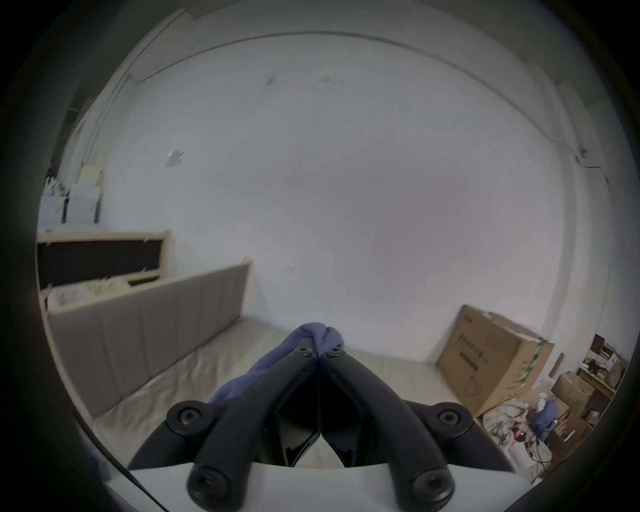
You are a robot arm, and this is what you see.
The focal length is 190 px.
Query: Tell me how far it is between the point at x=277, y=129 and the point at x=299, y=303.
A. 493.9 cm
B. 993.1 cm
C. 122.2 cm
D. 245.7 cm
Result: C. 122.2 cm
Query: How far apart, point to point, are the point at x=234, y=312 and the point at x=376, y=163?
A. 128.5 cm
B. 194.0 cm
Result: A. 128.5 cm
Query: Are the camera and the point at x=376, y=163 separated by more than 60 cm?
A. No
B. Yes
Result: B. Yes
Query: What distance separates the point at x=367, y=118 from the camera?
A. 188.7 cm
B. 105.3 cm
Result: B. 105.3 cm
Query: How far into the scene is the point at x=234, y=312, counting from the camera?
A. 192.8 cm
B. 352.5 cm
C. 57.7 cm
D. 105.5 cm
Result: D. 105.5 cm
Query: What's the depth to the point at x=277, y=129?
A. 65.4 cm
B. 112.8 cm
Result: B. 112.8 cm
